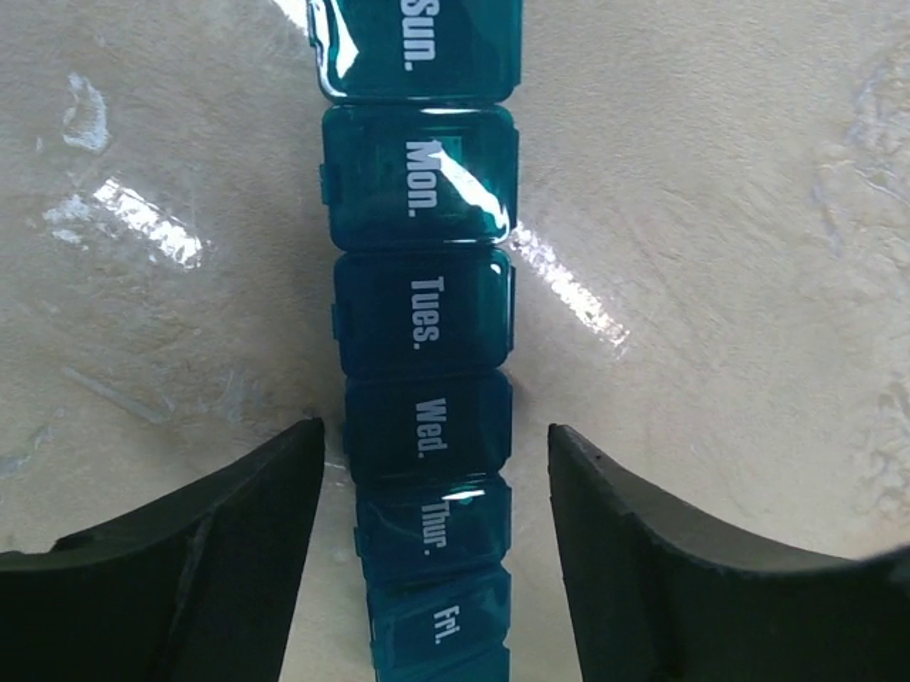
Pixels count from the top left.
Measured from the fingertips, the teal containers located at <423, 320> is 40 millimeters away.
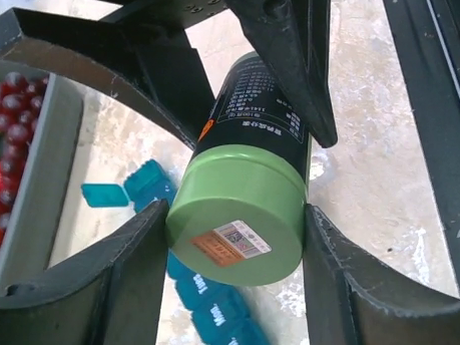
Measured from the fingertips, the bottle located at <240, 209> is 26 millimeters away.
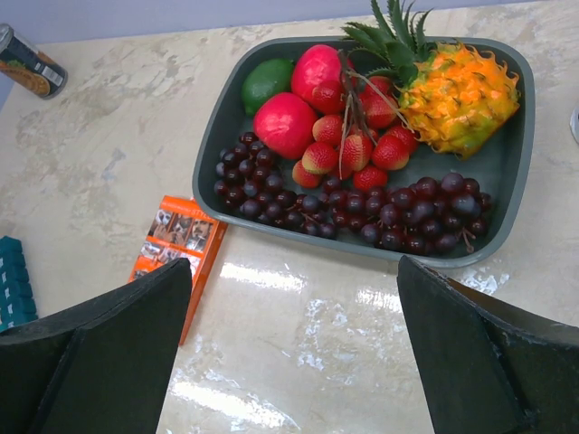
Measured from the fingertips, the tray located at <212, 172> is 331 millimeters away.
